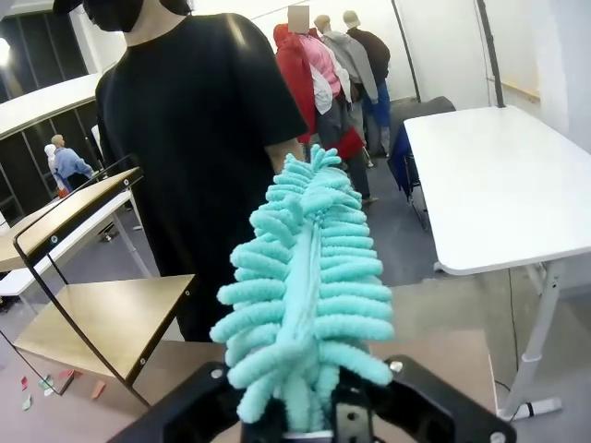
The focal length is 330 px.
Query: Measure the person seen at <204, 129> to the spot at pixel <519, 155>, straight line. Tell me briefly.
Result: My estimate is 88.0 centimeters.
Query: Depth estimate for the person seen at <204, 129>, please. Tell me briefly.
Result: It's 57.0 centimeters away.
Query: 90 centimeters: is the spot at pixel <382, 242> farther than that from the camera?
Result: Yes.
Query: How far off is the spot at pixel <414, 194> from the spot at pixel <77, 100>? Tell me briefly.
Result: About 670.3 centimeters apart.
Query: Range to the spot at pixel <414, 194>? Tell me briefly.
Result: Roughly 258.2 centimeters from the viewpoint.
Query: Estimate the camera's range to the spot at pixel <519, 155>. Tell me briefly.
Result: 82.9 centimeters from the camera.
